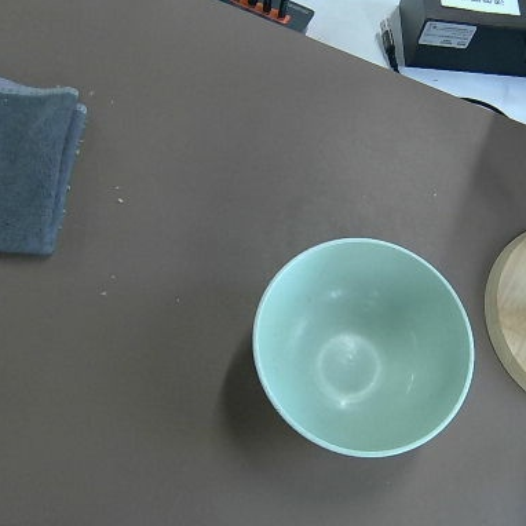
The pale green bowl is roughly 13.3 cm across.
